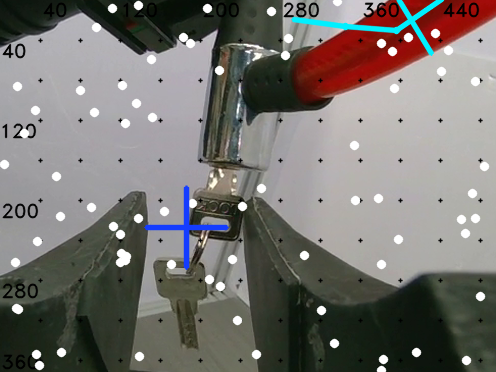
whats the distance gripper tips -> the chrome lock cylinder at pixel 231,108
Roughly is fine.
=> 4cm
